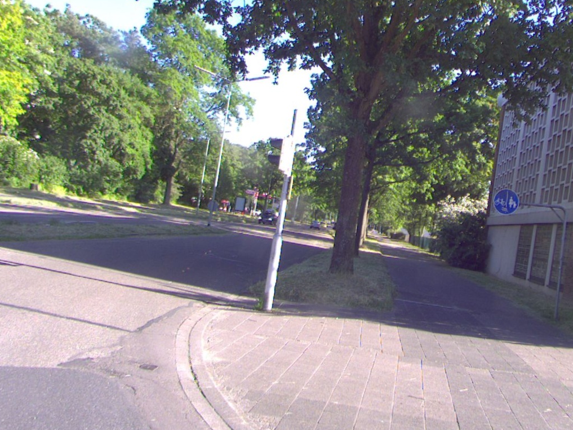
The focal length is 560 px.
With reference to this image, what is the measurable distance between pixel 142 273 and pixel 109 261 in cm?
148

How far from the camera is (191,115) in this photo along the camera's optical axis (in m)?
70.0

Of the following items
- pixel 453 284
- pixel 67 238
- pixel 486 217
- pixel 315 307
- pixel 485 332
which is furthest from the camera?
pixel 486 217

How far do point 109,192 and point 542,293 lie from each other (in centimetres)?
4651

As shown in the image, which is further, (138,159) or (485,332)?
(138,159)

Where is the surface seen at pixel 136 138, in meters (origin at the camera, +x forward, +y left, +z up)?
(59.07, 14.94, 7.51)

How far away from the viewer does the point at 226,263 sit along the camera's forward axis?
17.3 m

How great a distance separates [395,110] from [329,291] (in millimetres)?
5039

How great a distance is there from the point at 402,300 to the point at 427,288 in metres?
4.08

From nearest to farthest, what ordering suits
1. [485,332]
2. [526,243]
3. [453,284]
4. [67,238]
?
[485,332], [67,238], [453,284], [526,243]

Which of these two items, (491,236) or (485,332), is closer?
(485,332)

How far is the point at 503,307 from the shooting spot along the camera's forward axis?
14.1 metres

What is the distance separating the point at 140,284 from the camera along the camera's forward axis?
10741 mm

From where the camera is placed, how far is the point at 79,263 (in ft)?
40.1

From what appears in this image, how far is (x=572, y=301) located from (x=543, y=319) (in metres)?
4.84

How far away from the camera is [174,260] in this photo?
15.6 m

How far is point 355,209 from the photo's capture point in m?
13.7

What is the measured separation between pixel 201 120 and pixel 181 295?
188ft

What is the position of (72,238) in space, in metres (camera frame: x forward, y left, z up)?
(16.35, 5.84, -0.63)

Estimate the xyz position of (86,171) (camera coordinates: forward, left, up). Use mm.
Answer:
(53223, 17802, 3804)

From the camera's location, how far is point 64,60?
56973 millimetres

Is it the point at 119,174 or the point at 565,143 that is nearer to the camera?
the point at 565,143

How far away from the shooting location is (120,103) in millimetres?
54158
